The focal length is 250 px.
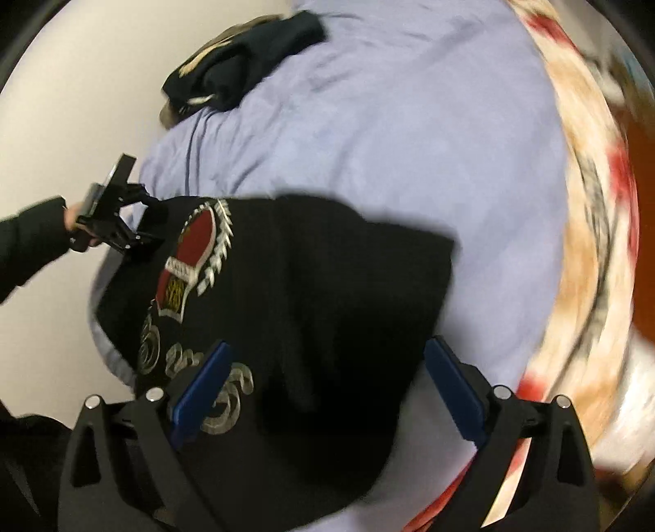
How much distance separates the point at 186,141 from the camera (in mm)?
427

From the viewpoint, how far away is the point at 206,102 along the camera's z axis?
0.49m

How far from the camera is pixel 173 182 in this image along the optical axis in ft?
1.36

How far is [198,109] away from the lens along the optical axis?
512 mm

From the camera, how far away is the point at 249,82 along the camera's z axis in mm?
480

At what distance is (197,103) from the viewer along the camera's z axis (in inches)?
19.65
